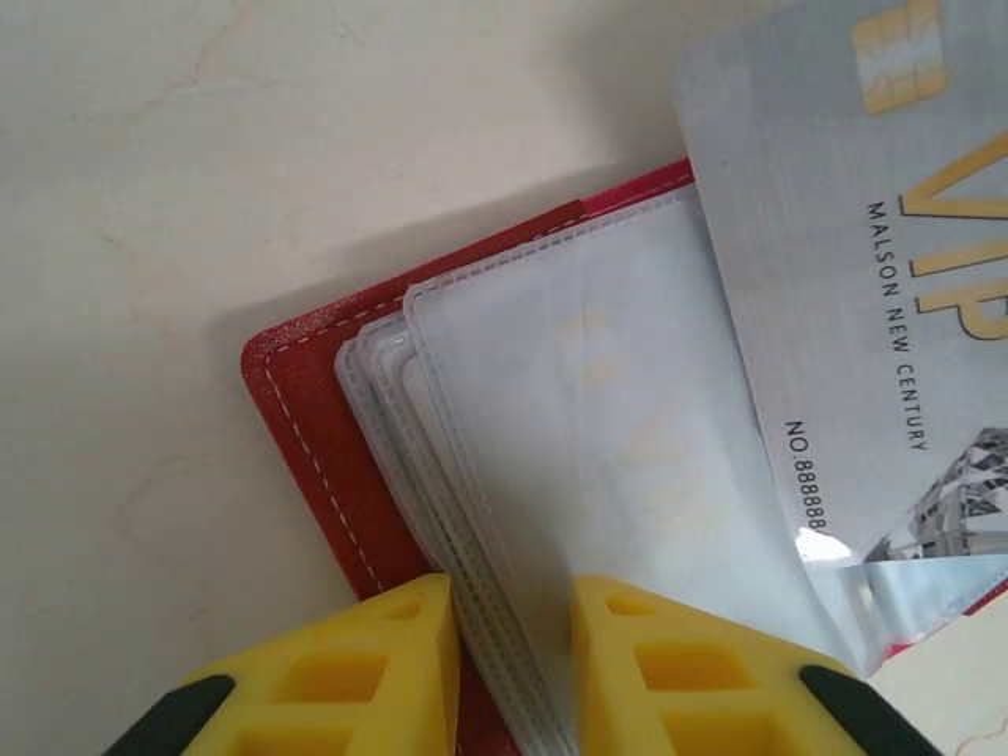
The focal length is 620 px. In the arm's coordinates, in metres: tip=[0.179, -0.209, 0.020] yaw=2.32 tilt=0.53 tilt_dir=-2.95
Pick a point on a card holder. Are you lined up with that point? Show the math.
Card holder: at (307, 426)
Spot straight below the gripper: (515, 607)
Offset right in the image ≈ -0.030 m
Offset up in the image ≈ 0.028 m
Image right, in the arm's axes = (cos(yaw), sin(yaw)) = (cos(2.32), sin(2.32)) = (-0.681, 0.732)
Image up, in the arm's axes = (-sin(yaw), cos(yaw)) = (-0.732, -0.681)
Move = offset right × image right + offset up × image up = -0.030 × (-0.681, 0.732) + 0.028 × (-0.732, -0.681) = (0.000, -0.041) m
New position = tip + move = (0.179, -0.209) + (0.000, -0.041) = (0.179, -0.250) m
Distance to move = √(0.000² + (-0.041)²) = 0.041 m
Lined up (within 0.02 m)? 0.041 ≥ 0.02, so no
